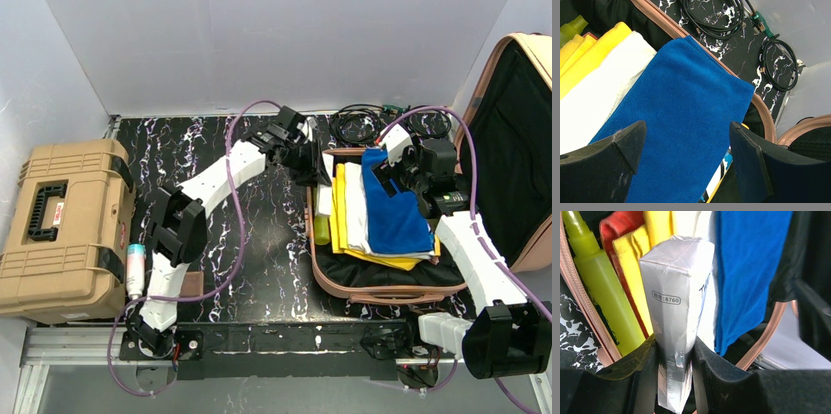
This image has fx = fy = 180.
### depth of the green bottle at x=607, y=291
(in m) Just the number.
0.177

### Estimate depth: the white box at x=679, y=295. (in m) Just the number.
0.085

### Depth to pixel x=702, y=270, please. (in m) Just the number.
0.083

### Give the depth of pixel x=675, y=271 relative to the camera. (in m) Just the number.
0.077

### I want to know how far pixel x=662, y=325 is from the camera. (in m) Just the number.
0.102

### Which one is more in the foreground, pixel x=651, y=341 or pixel x=573, y=243?
pixel x=651, y=341

### What's the distance from my viewpoint to pixel x=570, y=232, in m? Just the number.
0.147

### What distance separates the white box at x=679, y=295 from the green bottle at x=607, y=291, in m? Just the number.
0.124

